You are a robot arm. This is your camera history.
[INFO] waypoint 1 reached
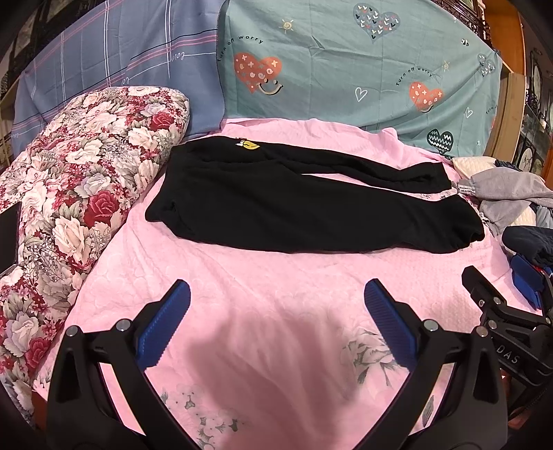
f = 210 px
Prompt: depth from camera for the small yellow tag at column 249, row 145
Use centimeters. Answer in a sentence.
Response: Judging by eye, the small yellow tag at column 249, row 145 is 46.7 cm from the camera.

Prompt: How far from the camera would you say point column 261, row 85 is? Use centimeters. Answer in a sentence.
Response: The picture puts point column 261, row 85 at a depth of 56.5 cm.

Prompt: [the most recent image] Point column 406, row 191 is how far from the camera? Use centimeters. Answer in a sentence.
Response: Along the camera's viewing axis, point column 406, row 191 is 45.0 cm out.

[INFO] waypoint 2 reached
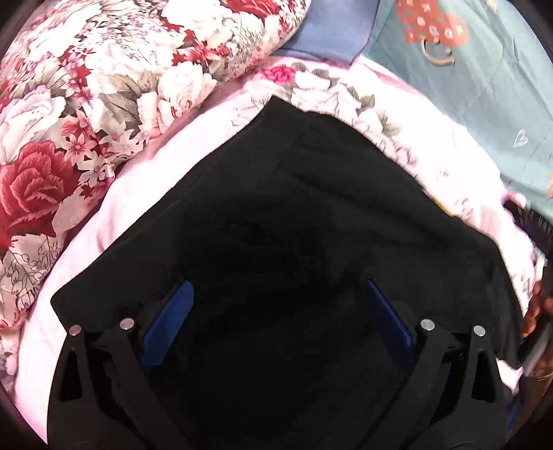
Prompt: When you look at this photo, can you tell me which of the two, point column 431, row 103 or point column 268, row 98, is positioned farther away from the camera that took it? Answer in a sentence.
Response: When point column 431, row 103 and point column 268, row 98 are compared by camera distance, the farther is point column 431, row 103.

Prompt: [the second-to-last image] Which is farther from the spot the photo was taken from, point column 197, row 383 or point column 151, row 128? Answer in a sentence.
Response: Looking at point column 197, row 383 and point column 151, row 128, the one further back is point column 151, row 128.

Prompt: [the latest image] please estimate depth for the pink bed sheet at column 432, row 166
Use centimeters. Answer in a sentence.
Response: The pink bed sheet at column 432, row 166 has a depth from the camera of 23.3 cm.

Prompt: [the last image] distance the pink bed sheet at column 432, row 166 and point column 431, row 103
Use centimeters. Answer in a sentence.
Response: The Euclidean distance from the pink bed sheet at column 432, row 166 to point column 431, row 103 measures 21.6 cm.

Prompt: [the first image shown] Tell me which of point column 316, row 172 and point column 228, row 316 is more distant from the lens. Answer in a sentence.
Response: Of the pair point column 316, row 172 and point column 228, row 316, the one farther out is point column 316, row 172.

